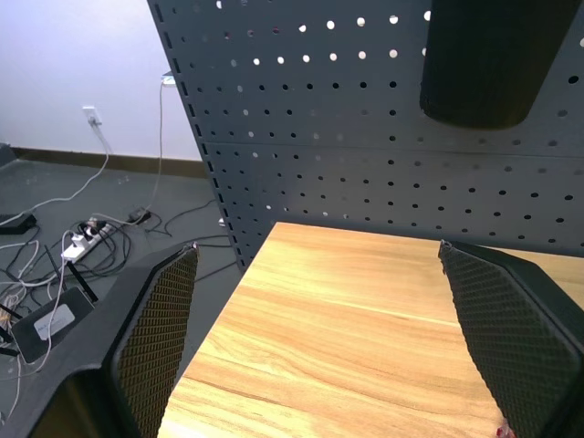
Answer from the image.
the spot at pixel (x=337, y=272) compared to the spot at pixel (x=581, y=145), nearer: the spot at pixel (x=581, y=145)
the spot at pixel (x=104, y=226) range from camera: 175.2cm
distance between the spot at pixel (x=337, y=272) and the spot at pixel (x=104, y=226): 168.8cm
